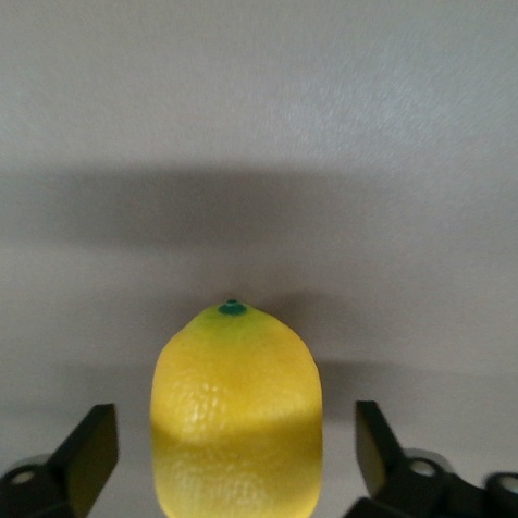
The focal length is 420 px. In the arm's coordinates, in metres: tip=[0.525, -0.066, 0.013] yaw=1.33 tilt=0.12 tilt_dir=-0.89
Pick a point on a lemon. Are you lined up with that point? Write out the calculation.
Lemon: pixel (236, 415)
Where the gripper would land: (236, 411)
Error right in the image ≈ 0.006 m
Error up in the image ≈ 0.025 m
Image right, in the arm's axes = (cos(yaw), sin(yaw)) = (cos(1.33), sin(1.33)) = (0.238, 0.971)
Image up, in the arm's axes = (-sin(yaw), cos(yaw)) = (-0.971, 0.238)
Move = error right × image right + error up × image up = 0.006 × (0.238, 0.971) + 0.025 × (-0.971, 0.238) = (-0.023, 0.012) m
New position = tip + move = (0.525, -0.066) + (-0.023, 0.012) = (0.502, -0.054) m
Distance to move = √((-0.023)² + 0.012²) = 0.026 m
Lined up (within 0.02 m)? 0.026 ≥ 0.02, so no
